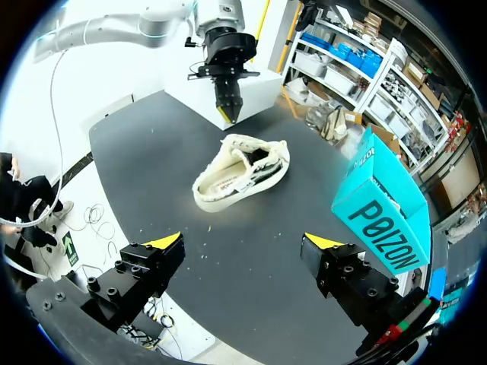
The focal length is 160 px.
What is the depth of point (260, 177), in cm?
33.0
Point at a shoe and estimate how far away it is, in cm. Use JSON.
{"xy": [249, 165], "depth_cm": 30.2}
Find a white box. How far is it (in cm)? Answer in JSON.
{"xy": [333, 77], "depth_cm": 148.7}
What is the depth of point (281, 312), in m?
0.231
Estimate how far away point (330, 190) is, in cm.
42.5
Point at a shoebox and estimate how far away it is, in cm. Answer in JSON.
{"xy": [379, 201], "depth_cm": 26.1}
